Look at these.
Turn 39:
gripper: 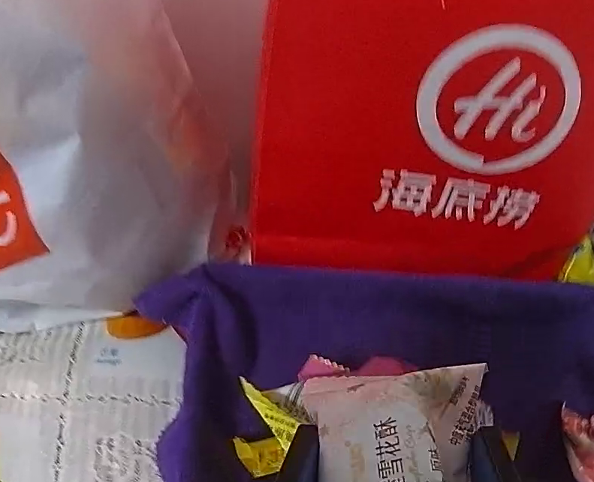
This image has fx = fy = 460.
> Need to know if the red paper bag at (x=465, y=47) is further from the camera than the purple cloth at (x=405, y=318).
no
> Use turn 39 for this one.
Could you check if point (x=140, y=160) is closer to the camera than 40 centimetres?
yes
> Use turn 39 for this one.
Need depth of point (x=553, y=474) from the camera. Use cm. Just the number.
21.4
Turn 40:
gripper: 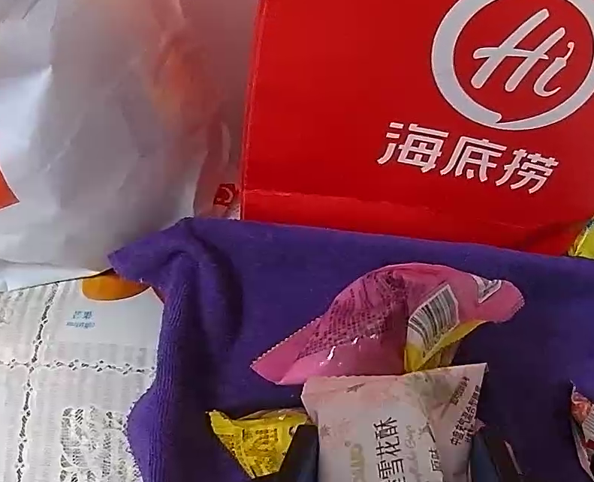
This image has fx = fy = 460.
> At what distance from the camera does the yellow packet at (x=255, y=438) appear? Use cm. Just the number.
18.1
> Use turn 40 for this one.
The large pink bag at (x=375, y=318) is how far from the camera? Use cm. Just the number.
18.6
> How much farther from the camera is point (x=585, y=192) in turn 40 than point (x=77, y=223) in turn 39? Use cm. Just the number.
3.6
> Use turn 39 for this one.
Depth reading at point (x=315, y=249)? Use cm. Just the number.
27.4
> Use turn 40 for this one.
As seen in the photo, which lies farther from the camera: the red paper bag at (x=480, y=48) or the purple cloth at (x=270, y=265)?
purple cloth
